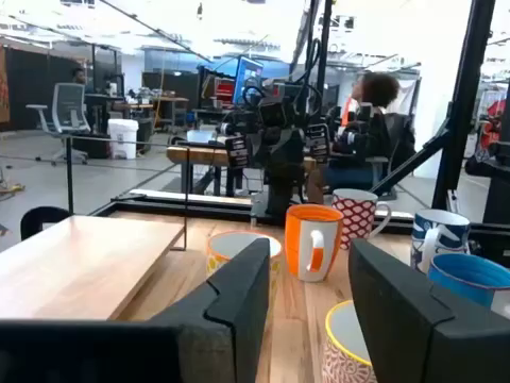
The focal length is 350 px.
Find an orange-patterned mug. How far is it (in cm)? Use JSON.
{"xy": [307, 238], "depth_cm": 49.6}
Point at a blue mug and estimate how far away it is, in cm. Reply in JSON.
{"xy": [440, 225], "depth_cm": 52.2}
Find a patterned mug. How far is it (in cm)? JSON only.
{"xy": [347, 366], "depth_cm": 22.8}
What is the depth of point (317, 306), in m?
0.468
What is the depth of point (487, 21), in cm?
65.7
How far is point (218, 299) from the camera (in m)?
0.067
